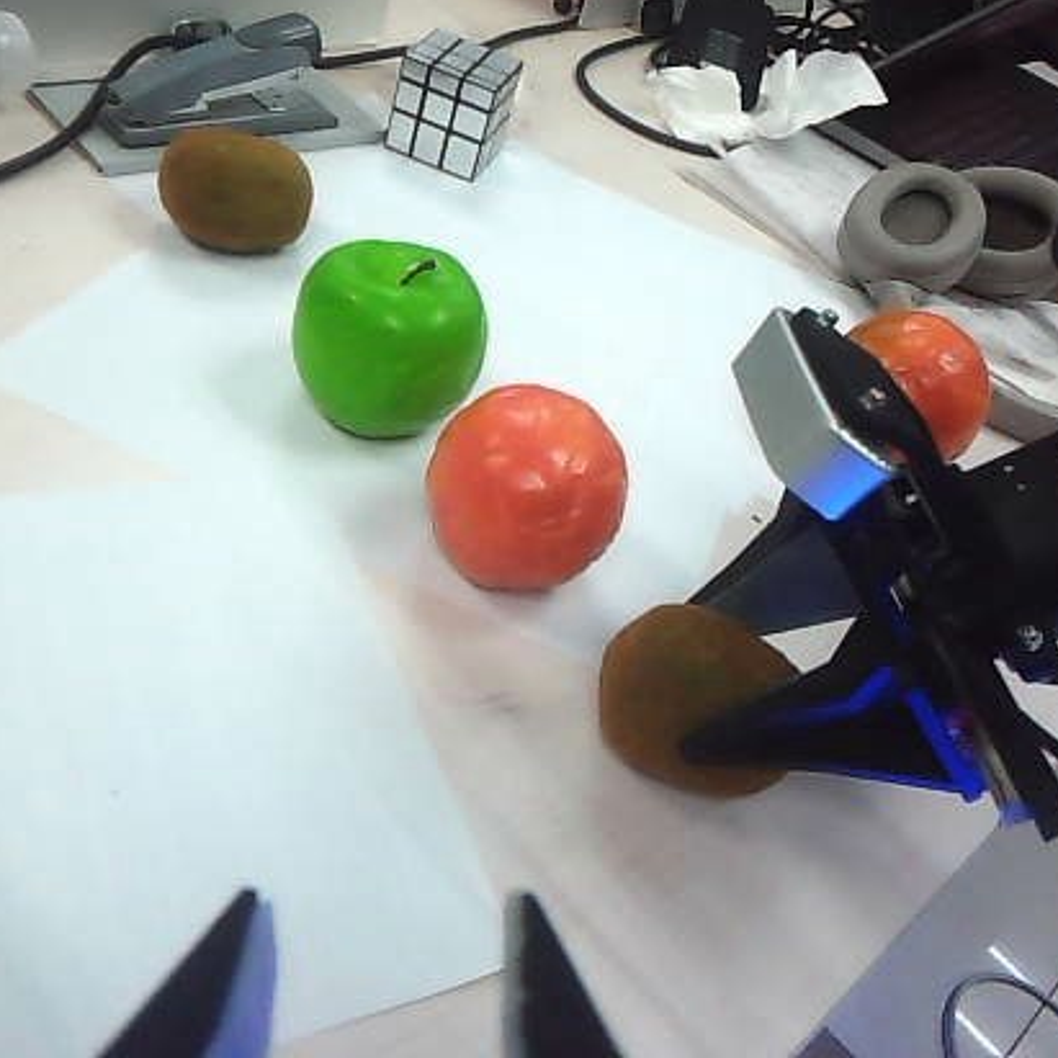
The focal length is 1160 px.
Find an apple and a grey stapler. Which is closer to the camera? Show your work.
Apple: pixel (389, 312), depth ≈ 45.1 cm
Grey stapler: pixel (240, 78), depth ≈ 63.2 cm
Comparison: 45.1 < 63.2
Closer: apple
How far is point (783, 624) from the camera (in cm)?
40.8
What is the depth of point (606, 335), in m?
0.602
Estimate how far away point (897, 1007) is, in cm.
120.5
